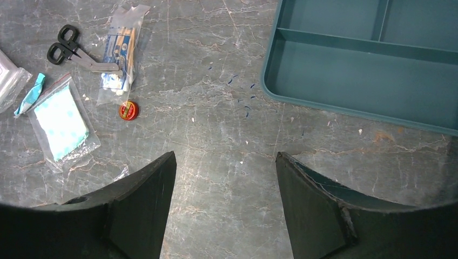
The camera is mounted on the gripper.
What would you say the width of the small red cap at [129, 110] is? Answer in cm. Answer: approximately 2.7 cm
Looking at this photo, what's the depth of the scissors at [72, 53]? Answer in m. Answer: approximately 0.330 m
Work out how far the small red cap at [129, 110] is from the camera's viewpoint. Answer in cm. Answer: approximately 30.2 cm
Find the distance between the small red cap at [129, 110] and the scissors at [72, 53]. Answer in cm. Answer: approximately 12.9 cm
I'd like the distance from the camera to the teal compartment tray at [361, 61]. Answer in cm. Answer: approximately 25.5 cm
